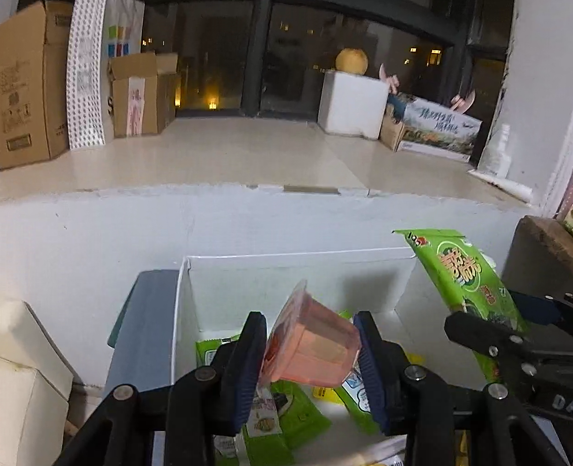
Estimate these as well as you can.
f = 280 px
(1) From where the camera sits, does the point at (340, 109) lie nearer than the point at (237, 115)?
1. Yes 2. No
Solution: 1.
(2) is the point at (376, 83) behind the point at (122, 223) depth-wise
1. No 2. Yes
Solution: 2.
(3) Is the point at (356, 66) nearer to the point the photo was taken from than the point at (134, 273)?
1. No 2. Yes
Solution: 1.
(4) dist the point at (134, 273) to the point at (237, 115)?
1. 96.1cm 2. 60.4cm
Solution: 2.
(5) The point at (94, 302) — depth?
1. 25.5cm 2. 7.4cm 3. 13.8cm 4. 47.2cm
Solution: 4.
